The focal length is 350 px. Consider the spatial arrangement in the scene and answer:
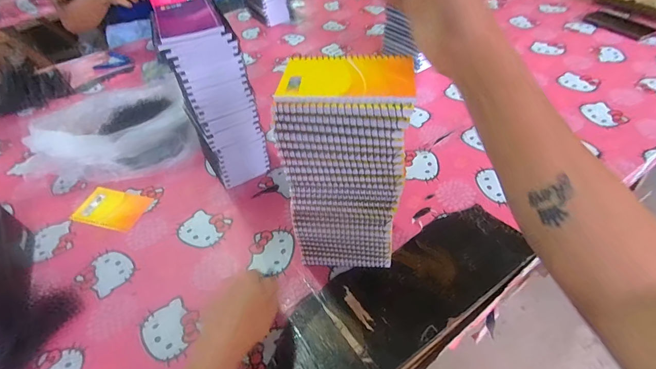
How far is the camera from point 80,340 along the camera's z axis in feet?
1.537

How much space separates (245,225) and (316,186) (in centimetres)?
23.8

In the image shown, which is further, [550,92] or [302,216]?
[550,92]

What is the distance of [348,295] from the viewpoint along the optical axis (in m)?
0.487

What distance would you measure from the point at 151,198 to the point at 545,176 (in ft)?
2.041

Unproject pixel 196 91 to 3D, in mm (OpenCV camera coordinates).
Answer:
(-192, -135, 504)

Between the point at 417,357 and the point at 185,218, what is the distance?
16.93 inches

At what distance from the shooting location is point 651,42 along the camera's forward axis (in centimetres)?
91.7

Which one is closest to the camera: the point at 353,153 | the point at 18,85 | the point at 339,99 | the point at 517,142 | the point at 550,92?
the point at 517,142

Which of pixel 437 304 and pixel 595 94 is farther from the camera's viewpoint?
pixel 595 94

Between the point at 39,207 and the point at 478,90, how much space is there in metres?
0.774

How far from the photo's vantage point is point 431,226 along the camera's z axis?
0.559 meters

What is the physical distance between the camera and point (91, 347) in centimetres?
46.0

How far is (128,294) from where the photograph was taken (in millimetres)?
512

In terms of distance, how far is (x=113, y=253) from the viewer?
0.564 meters

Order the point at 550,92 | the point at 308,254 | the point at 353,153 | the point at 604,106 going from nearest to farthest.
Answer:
the point at 353,153 < the point at 308,254 < the point at 604,106 < the point at 550,92

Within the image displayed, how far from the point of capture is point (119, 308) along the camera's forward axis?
49.6cm

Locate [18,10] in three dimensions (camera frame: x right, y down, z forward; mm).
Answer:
(-1496, -841, 1659)

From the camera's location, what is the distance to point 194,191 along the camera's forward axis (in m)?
0.648

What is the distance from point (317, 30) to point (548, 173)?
0.996 m

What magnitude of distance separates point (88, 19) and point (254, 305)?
1.097m

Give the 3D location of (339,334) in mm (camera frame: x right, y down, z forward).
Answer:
(14, 196, 453)

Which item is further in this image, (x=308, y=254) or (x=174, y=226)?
(x=174, y=226)
